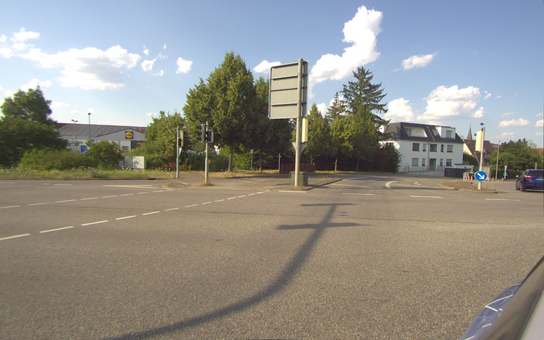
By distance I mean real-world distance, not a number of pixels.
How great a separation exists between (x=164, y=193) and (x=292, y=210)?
5711 millimetres

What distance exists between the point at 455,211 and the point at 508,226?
1.96 metres

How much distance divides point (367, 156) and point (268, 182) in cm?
3162

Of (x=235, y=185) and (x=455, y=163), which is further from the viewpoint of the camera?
(x=455, y=163)

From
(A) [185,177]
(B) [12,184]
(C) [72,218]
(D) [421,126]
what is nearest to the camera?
(C) [72,218]

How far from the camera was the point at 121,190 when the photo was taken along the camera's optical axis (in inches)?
473

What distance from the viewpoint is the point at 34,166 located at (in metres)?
19.1

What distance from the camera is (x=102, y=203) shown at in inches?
346

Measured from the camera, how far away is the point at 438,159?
58.8 metres

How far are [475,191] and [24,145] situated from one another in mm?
29920

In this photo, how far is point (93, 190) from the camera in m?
11.7

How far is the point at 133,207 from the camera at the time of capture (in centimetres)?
817

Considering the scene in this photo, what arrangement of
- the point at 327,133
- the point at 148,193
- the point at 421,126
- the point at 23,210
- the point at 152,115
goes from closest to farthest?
the point at 23,210 < the point at 148,193 < the point at 327,133 < the point at 152,115 < the point at 421,126

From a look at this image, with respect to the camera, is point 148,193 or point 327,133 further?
point 327,133

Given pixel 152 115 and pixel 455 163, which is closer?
pixel 152 115

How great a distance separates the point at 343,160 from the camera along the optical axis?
143 ft

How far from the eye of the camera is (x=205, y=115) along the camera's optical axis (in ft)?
70.6

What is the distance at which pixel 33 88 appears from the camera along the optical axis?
31.9 m

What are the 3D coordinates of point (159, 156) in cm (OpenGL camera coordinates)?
(-1056, 95, -2718)

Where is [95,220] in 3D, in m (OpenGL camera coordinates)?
(-3.93, -1.18, -6.41)

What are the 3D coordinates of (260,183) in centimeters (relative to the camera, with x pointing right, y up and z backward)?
(-43, -91, -1563)

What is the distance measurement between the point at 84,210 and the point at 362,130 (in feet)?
131

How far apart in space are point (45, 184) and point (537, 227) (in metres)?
18.5
